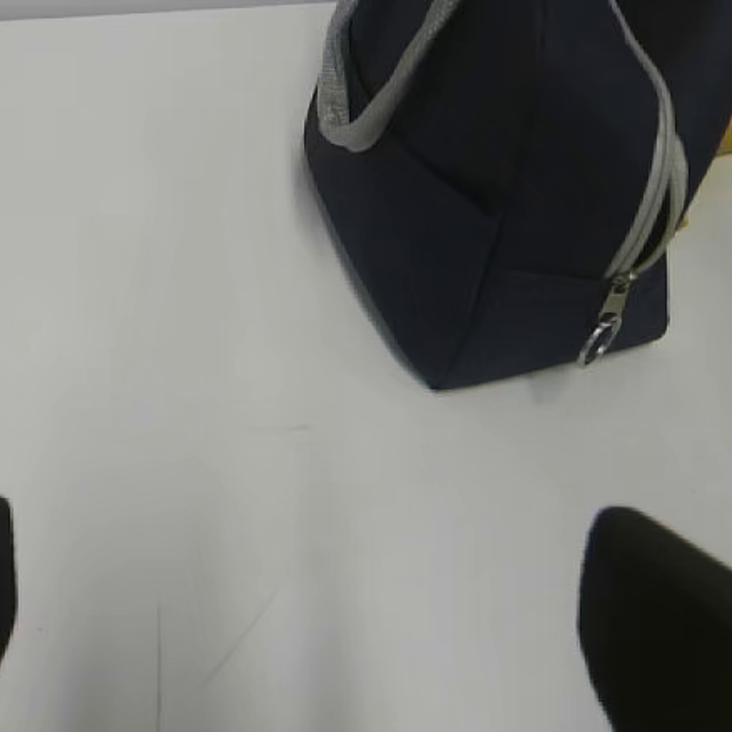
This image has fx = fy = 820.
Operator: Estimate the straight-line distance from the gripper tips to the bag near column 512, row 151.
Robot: 263 millimetres
